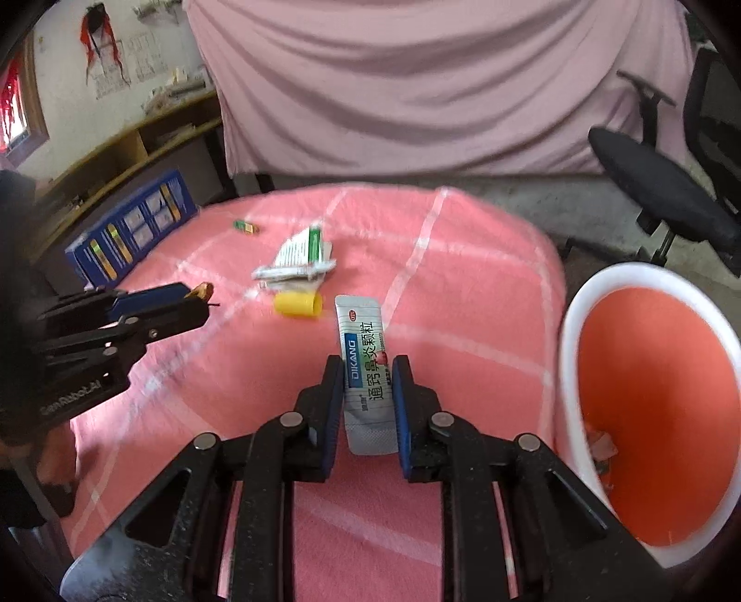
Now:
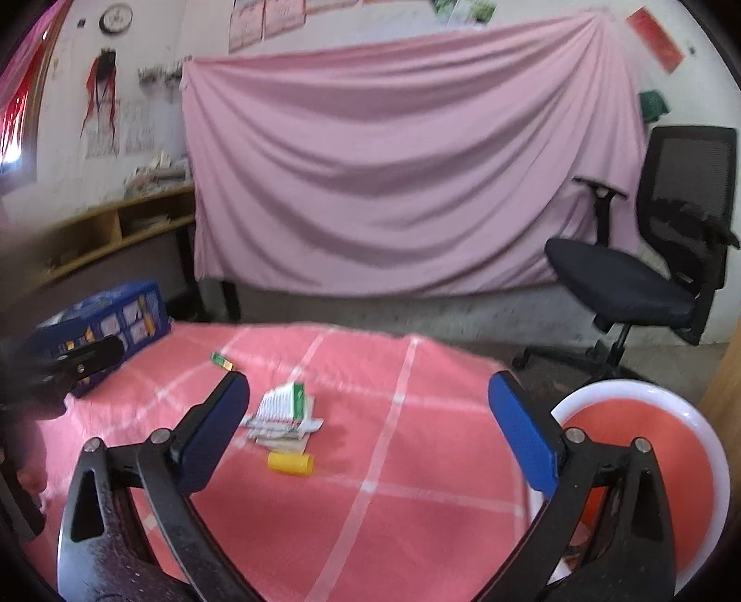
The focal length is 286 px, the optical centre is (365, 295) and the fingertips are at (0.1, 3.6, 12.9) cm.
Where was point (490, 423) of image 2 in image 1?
[523, 275]
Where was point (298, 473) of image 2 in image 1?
[306, 315]
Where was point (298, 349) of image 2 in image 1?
[320, 203]
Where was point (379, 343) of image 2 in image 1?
[405, 195]
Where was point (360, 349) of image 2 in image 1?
[384, 201]
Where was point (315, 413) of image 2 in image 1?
[331, 257]
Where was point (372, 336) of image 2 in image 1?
[400, 190]
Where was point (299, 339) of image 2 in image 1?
[322, 195]
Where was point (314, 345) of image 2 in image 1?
[336, 199]
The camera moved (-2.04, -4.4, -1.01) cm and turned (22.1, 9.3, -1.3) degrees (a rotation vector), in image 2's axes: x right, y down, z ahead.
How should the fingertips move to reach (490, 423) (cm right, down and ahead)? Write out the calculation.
Same point in image 1: (523, 275)
Lens distortion: too large to triangulate
Estimated depth ≈ 20.3 cm
Right of the camera ≈ 10.4 cm
Down from the camera ≈ 10.6 cm
Offset = (right, down, depth) − fingertips = (10.4, 10.6, 20.3) − (0.1, 3.6, 12.9) = (10.3, 7.0, 7.4) cm
Between the fingers? no
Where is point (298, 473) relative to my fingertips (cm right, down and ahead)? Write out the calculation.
Same point in image 1: (306, 315)
Lens distortion: too large to triangulate
Estimated depth ≈ 15.8 cm
Right of the camera ≈ -4.4 cm
Down from the camera ≈ 11.7 cm
Offset = (right, down, depth) − fingertips = (-4.4, 11.7, 15.8) − (0.1, 3.6, 12.9) = (-4.5, 8.1, 2.9) cm
Between the fingers? no
